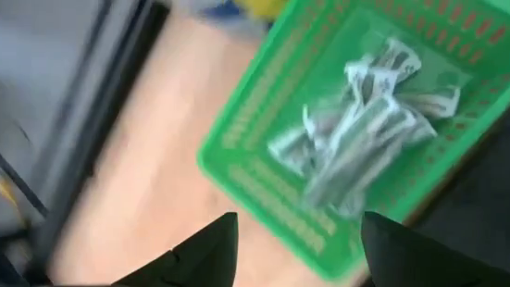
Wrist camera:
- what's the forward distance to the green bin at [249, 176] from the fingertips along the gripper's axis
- 9.2 centimetres.
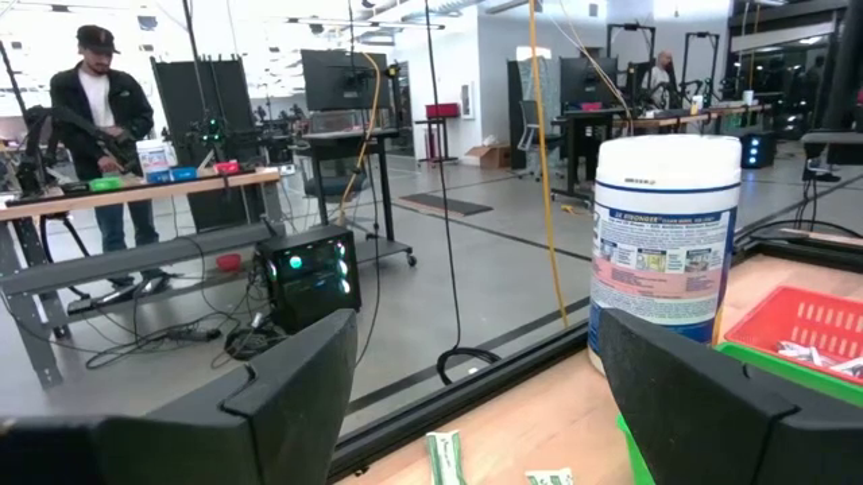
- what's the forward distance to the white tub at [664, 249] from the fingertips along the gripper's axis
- 21.0 centimetres.
